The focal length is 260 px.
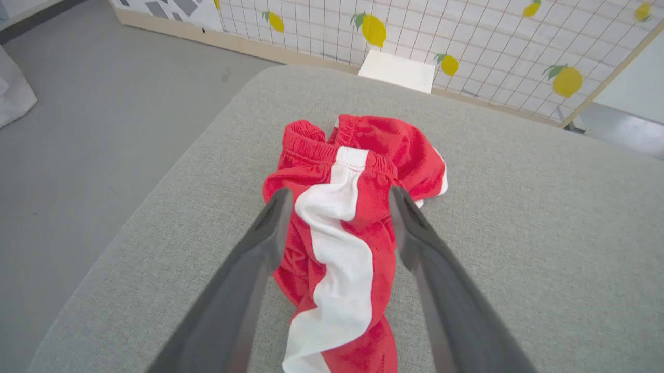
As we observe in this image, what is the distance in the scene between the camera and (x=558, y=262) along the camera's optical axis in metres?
0.234

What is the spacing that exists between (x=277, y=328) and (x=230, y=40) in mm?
1086

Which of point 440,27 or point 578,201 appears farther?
point 440,27

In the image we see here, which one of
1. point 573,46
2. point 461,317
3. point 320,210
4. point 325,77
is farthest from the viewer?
point 573,46

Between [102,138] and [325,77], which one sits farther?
[102,138]

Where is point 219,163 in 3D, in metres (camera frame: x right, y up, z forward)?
(-0.130, 0.015, 0.300)

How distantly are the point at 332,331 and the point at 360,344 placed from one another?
33 millimetres

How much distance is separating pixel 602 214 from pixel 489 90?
0.664 meters

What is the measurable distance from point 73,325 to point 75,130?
904mm

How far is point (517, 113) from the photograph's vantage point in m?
0.832

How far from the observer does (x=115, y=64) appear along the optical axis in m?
0.995

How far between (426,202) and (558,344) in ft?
0.518

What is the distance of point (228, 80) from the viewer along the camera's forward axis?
0.958 m

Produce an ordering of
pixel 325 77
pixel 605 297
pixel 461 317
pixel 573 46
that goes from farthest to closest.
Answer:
pixel 573 46
pixel 325 77
pixel 605 297
pixel 461 317

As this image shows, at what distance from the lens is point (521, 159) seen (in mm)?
311

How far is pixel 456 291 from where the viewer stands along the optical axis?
0.066m

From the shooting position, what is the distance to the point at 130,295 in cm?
21.6

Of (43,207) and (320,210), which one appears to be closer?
(320,210)

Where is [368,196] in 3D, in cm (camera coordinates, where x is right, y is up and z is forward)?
(2.6, -1.3, 17.2)

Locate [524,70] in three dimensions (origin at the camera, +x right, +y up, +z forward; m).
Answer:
(0.572, 0.312, 0.727)

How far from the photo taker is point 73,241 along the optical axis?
0.613 m

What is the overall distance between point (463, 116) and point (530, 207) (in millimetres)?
154

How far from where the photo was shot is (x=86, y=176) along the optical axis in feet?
2.344
